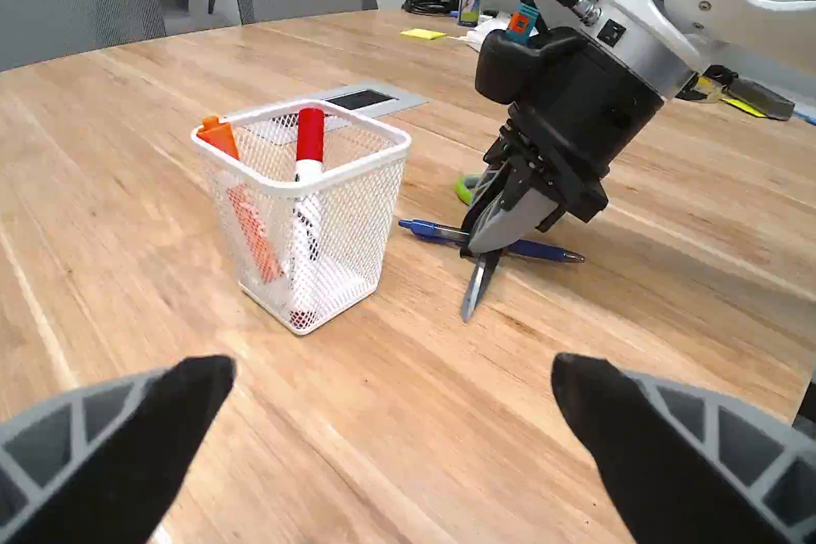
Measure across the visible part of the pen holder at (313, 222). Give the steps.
Real size ≈ 13.8 cm
Opposite edges: (288, 101), (354, 305)
Apparent size = √((354 − 288)² + (305 − 101)²) = 214 px
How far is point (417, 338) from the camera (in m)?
0.303
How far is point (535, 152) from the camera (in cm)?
32.1
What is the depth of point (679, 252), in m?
0.401
